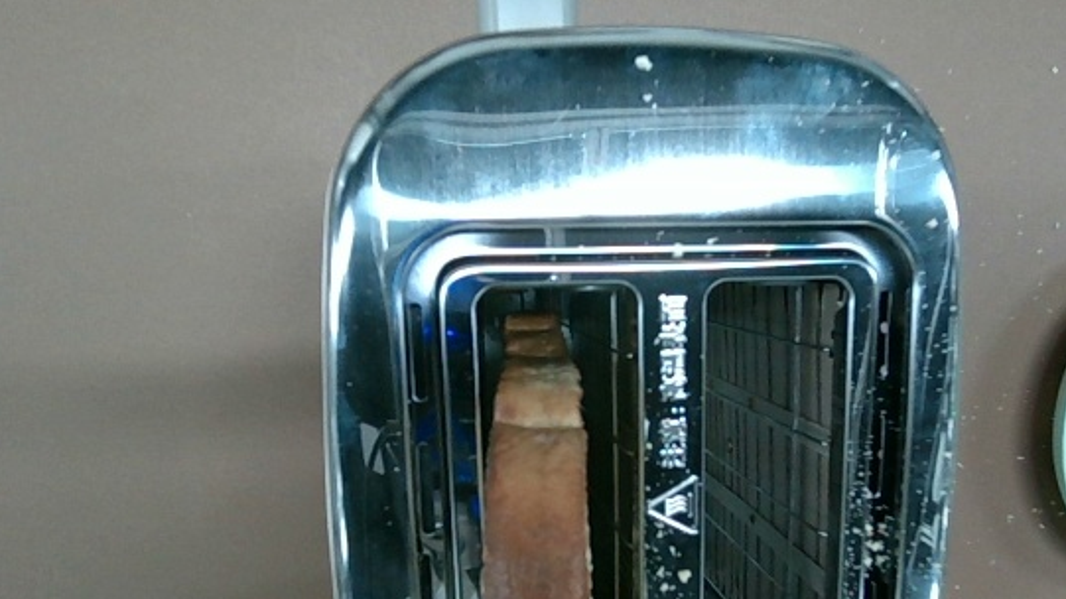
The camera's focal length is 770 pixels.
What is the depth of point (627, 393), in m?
0.176
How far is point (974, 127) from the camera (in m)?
0.374
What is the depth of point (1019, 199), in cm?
38.5
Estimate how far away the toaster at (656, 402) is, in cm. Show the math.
Actual size: about 15.0 cm
Edge pixels: (325, 372), (953, 429)
Size in pixels = sqrt((953 - 325)^2 + (429 - 372)^2) = 631 px
Distance from the camera = focal length * actual size / size in pixels = 770 * 15.0 / 631 = 18.3 cm
